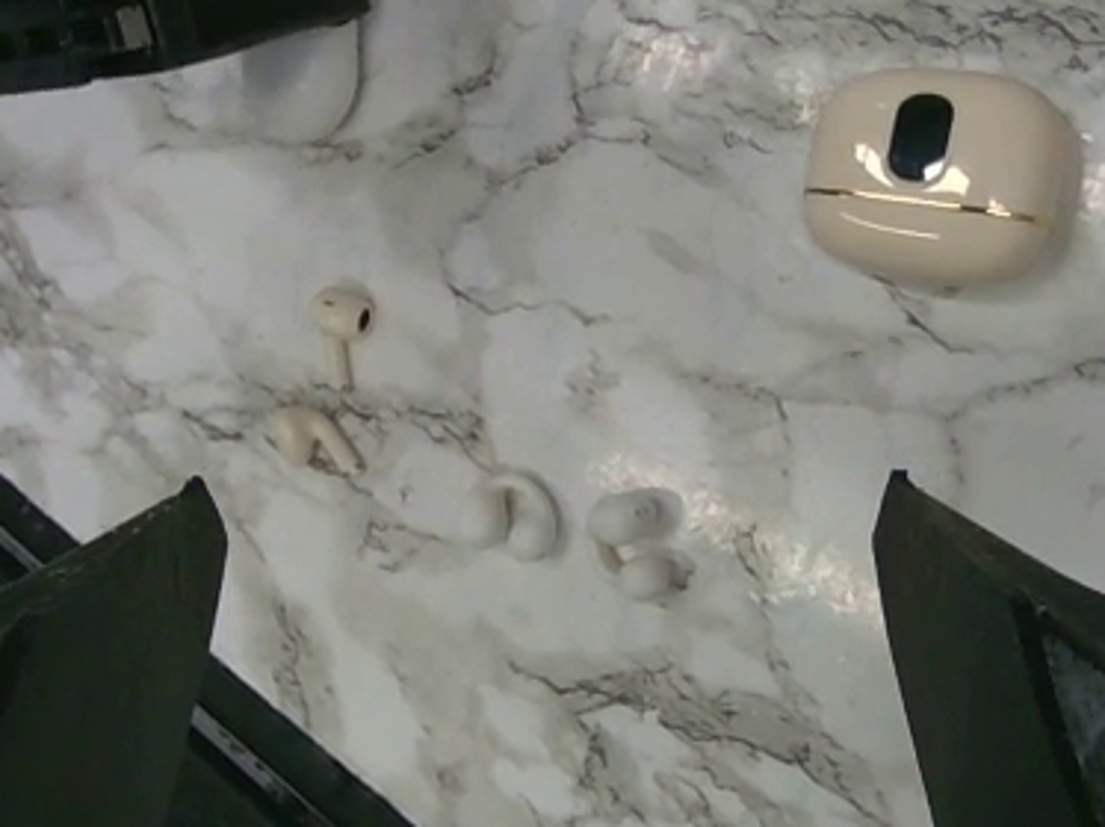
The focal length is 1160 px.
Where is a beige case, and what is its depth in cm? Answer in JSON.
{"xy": [988, 208], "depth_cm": 23.5}
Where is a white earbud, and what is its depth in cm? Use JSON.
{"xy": [509, 509], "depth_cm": 32.1}
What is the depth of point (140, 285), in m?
0.404
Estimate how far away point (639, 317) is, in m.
0.302
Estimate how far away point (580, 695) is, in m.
0.309
